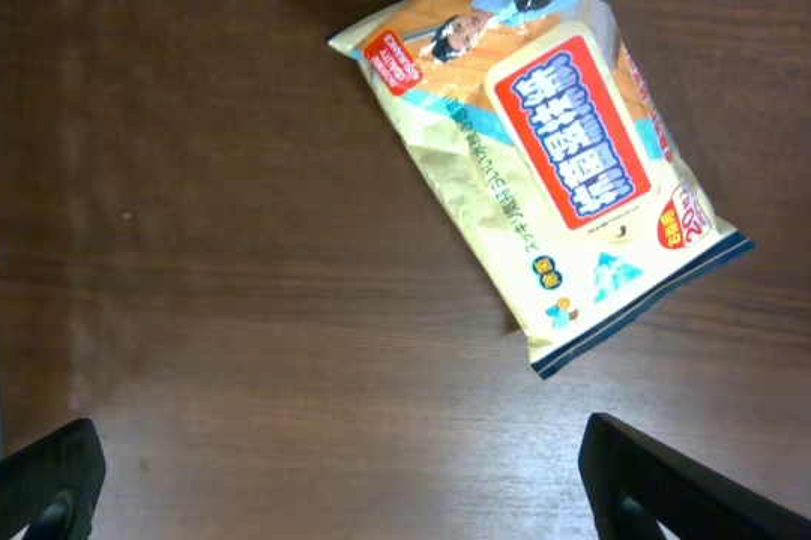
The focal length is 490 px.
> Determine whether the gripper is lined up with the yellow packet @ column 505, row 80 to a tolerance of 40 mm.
No
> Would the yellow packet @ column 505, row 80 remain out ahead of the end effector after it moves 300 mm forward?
No
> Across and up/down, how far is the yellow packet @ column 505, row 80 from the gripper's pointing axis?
Right by 77 mm, then up by 52 mm
